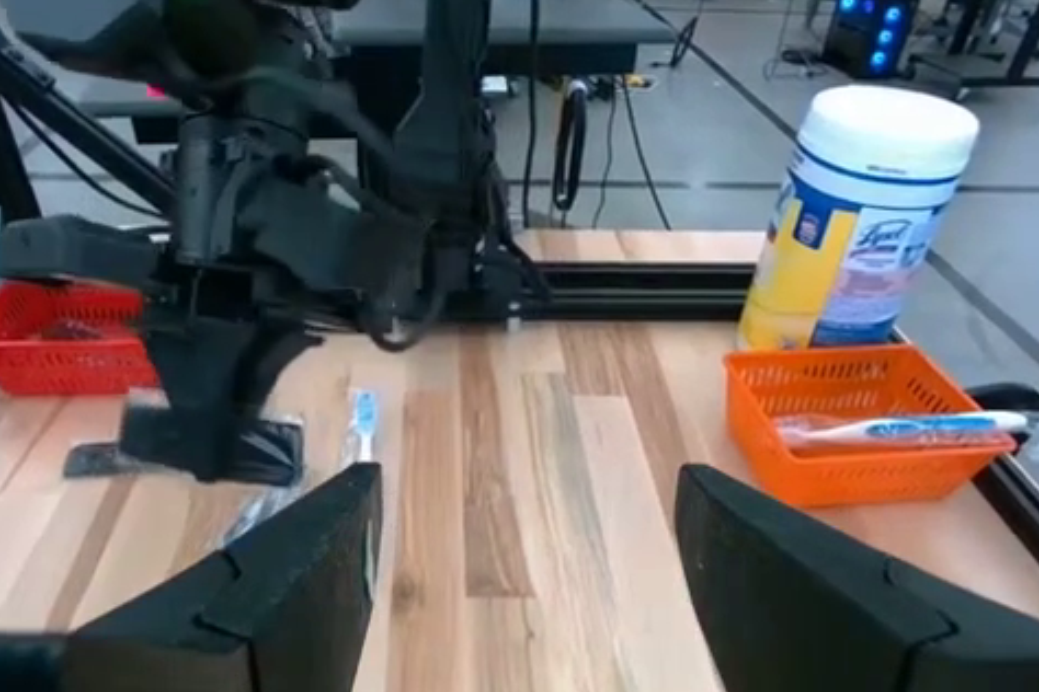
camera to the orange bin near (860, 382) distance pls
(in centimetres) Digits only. 53.6
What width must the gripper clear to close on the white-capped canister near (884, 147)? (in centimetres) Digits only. 10.4
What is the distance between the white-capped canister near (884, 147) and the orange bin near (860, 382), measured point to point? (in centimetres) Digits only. 17.4
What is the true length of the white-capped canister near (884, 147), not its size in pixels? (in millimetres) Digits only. 186
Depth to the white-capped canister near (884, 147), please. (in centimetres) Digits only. 45.8
